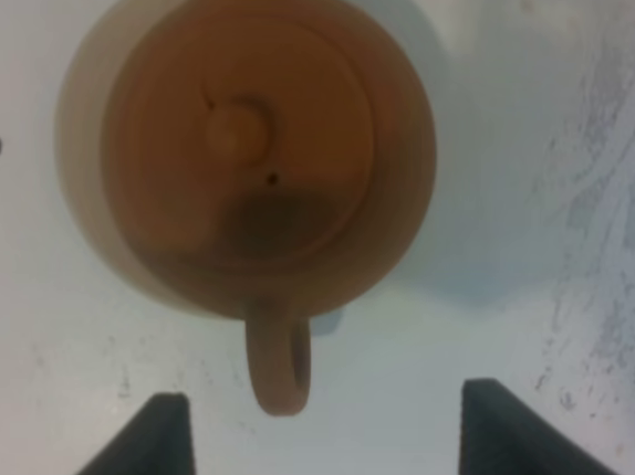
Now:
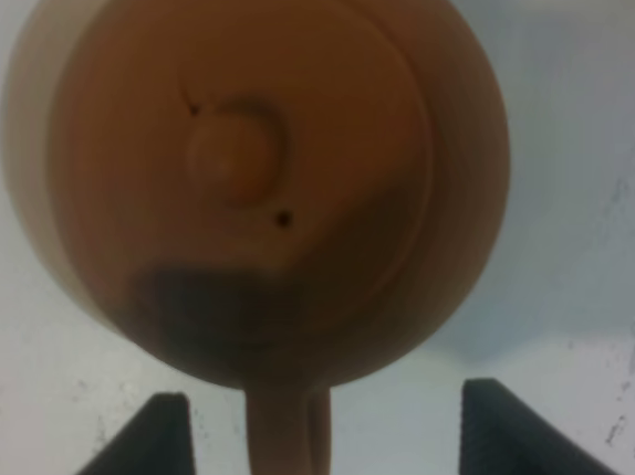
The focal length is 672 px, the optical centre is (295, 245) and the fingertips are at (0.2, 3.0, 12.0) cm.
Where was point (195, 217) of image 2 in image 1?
[210, 179]
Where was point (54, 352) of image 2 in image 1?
[89, 313]
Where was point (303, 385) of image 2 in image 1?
[288, 311]
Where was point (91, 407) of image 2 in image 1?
[118, 358]
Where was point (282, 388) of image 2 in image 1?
[273, 313]
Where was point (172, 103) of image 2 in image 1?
[195, 101]
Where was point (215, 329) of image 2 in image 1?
[223, 265]
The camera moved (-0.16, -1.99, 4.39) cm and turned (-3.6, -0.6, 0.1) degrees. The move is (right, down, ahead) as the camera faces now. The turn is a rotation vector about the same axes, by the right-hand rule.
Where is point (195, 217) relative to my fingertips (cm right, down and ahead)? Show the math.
Match in image 1: (210, 179)
Lens distortion: small
With the camera's turn undone = (210, 179) rotated by (3.6, 0.6, -0.1) degrees = (216, 136)
Shift in y = 136 − 217 = -81 px
Pixels from centre = 136 − 245 = -109 px
Depth = (focal length × move down − pixels from centre × move ahead) / shift = (672 × (-1.99) − (-109) × 4.39) / (-81) = (-1337.28 − (-478.51)) / (-81) = -858.77 / (-81) = 10.6 cm
Right of the camera = (x − centre x) × depth / focal length = (195 − 295) × 10.6 / 672 = -1.6 cm
Down from the camera = (y − centre y) × depth / focal length = (217 − 245) × 10.6 / 672 = -0.4 cm
Offset = (right, down, depth) − fingertips = (-1.6, -0.4, 10.6) − (0.2, 3.0, 12.0) = (-1.8, -3.4, -1.4) cm
Between the fingers? no
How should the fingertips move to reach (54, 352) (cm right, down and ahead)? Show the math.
Match in image 1: (89, 313)
Lens distortion: small
With the camera's turn undone = (89, 313) rotated by (3.6, 0.6, -0.1) degrees = (98, 271)
Shift in y = 271 − 352 = -81 px
Pixels from centre = 271 − 245 = 26 px
Depth = (focal length × move down − pixels from centre × move ahead) / shift = (672 × (-1.99) − 26 × 4.39) / (-81) = (-1337.28 − 114.14) / (-81) = -1451.42 / (-81) = 17.9 cm
Right of the camera = (x − centre x) × depth / focal length = (54 − 295) × 17.9 / 672 = -6.4 cm
Down from the camera = (y − centre y) × depth / focal length = (352 − 245) × 17.9 / 672 = 2.9 cm
Offset = (right, down, depth) − fingertips = (-6.4, 2.9, 17.9) − (0.2, 3.0, 12.0) = (-6.6, -0.1, 5.9) cm
Between the fingers? no
